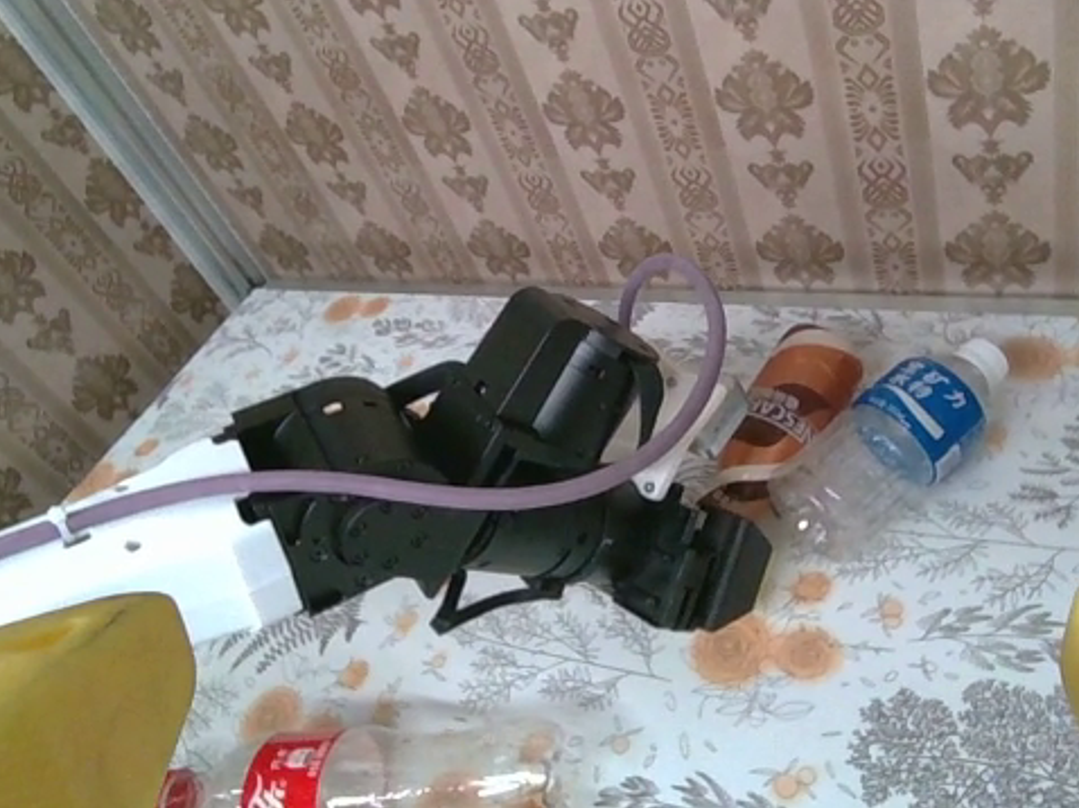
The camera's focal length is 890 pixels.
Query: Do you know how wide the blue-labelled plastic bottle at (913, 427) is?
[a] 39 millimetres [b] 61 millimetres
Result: b
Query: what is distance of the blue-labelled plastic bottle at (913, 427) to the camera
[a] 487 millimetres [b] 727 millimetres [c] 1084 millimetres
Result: a
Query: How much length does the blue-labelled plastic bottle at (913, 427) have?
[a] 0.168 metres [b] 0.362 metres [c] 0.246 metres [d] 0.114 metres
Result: a
